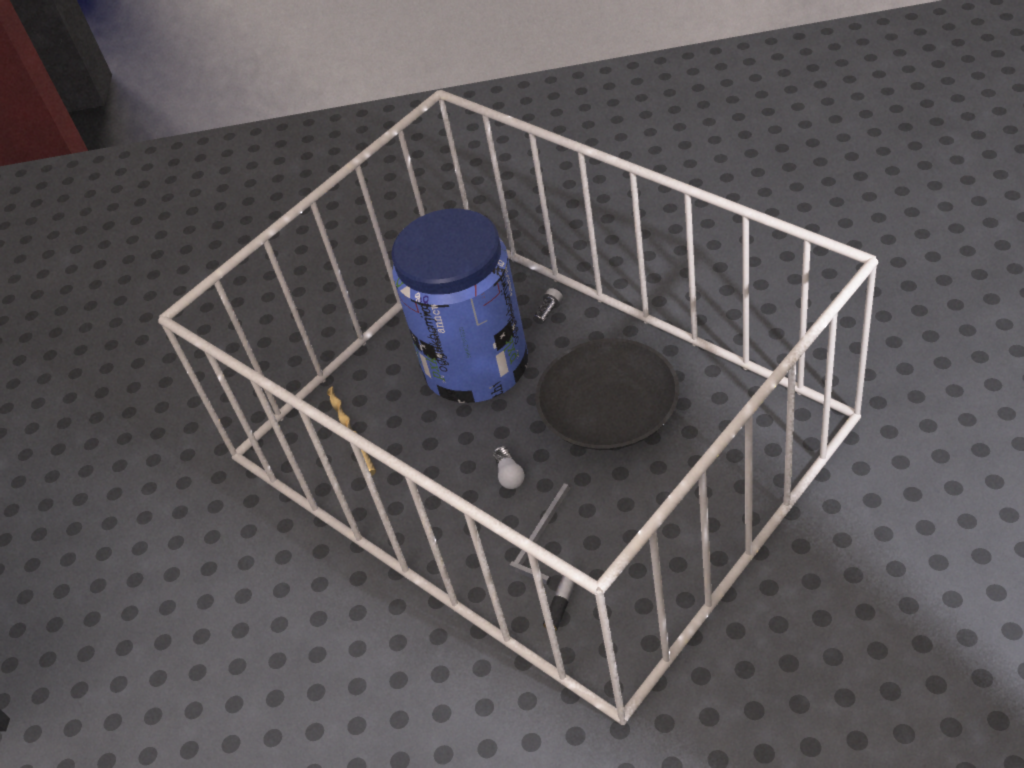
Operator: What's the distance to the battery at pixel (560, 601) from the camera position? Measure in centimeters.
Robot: 79.2 cm.
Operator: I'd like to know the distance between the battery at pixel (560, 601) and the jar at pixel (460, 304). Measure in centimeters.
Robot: 22.0 cm.
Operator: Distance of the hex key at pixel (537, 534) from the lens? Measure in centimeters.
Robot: 83.6 cm.
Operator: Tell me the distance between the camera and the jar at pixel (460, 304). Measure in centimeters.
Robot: 84.5 cm.
